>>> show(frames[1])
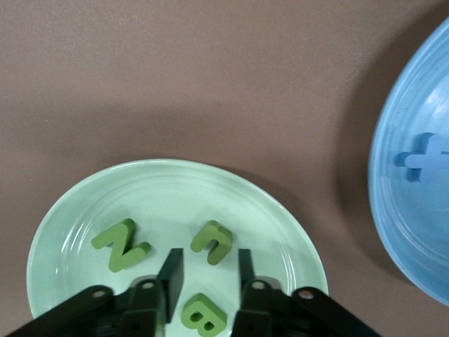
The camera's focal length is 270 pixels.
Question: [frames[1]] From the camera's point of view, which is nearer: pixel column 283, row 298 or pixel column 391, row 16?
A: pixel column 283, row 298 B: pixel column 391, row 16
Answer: A

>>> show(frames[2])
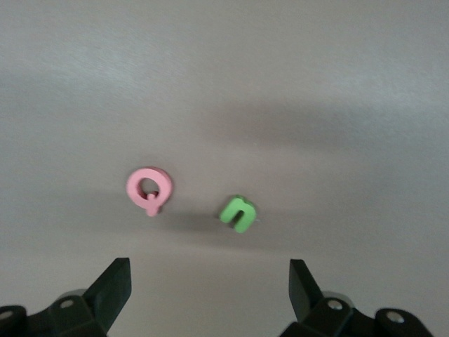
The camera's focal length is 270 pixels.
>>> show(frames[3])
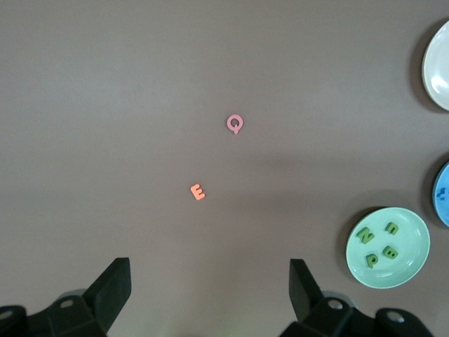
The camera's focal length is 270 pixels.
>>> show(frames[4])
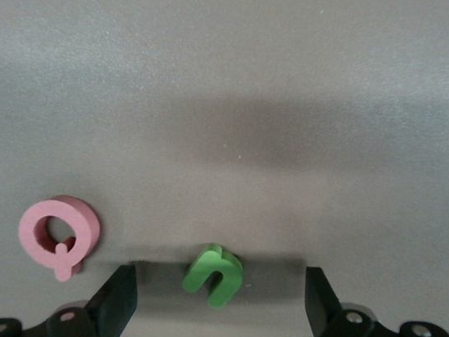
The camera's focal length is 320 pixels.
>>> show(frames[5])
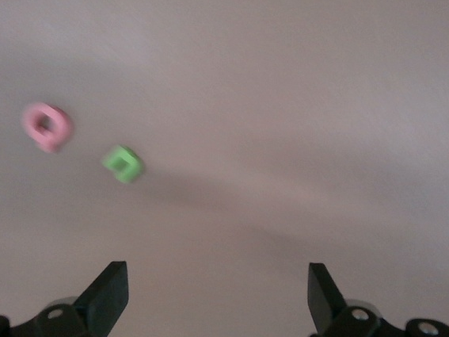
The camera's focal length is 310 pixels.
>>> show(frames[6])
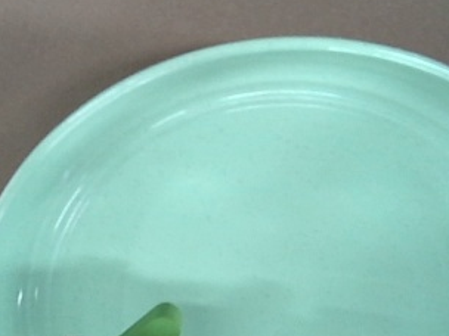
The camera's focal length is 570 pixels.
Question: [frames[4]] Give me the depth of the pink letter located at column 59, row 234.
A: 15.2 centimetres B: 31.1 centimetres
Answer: A

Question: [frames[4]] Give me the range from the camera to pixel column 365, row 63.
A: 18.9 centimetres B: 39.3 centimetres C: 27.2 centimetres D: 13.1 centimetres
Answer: D

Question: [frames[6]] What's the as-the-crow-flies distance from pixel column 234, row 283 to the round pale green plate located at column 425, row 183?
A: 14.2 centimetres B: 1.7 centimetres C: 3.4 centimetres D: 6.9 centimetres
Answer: D

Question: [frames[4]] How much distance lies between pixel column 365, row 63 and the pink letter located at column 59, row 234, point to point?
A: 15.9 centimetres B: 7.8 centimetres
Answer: A

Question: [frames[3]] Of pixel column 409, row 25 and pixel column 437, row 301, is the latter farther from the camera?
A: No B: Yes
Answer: B

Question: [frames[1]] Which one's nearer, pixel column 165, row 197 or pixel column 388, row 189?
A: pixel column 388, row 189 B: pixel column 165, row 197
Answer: A

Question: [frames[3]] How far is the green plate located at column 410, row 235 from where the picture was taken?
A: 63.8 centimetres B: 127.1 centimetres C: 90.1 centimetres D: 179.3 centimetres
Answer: A

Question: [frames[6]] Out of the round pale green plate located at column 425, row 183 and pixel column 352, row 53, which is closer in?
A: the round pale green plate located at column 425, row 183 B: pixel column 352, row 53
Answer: B

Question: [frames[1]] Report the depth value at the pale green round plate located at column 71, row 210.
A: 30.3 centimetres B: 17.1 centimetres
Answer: B

